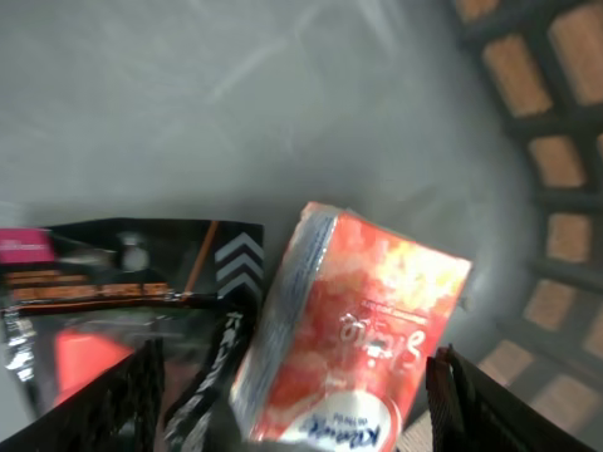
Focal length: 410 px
sideways alignment to the crinkled snack bag seen at <366, 289> (millimetres; positive means right) = 21
axial distance tip to the crinkled snack bag seen at <366, 289> (millimetres) = 27
